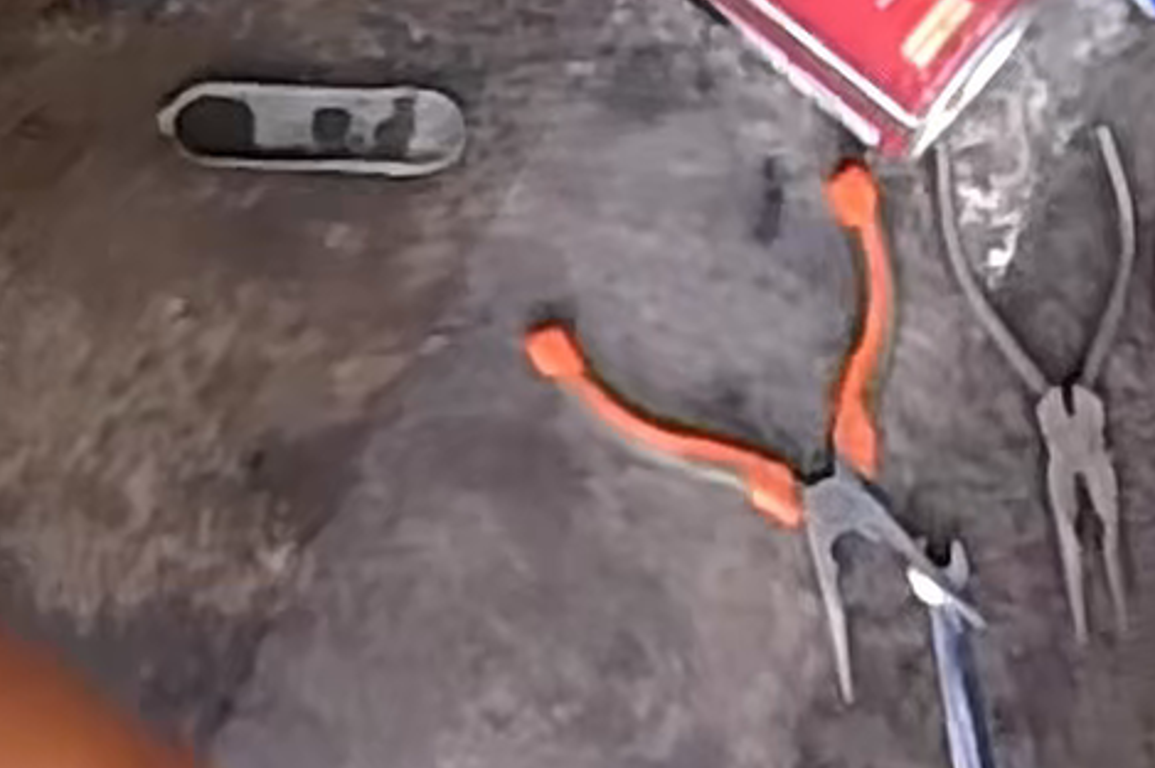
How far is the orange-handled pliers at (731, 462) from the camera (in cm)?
60.0
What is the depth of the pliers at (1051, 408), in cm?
60.3
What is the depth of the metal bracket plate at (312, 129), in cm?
63.3
